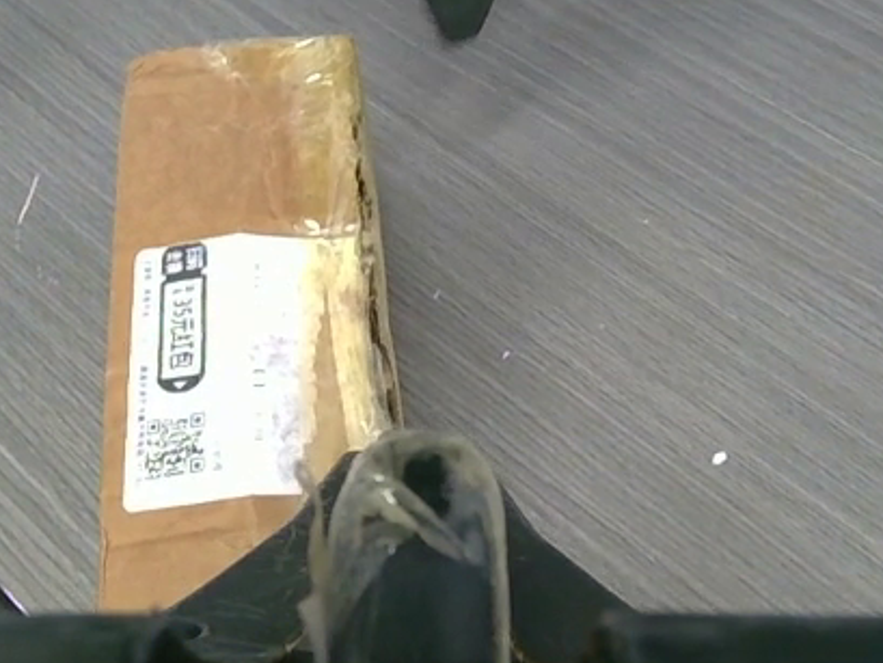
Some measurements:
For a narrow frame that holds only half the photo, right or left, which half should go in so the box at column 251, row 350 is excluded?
right

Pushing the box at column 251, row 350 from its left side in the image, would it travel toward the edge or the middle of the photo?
the middle

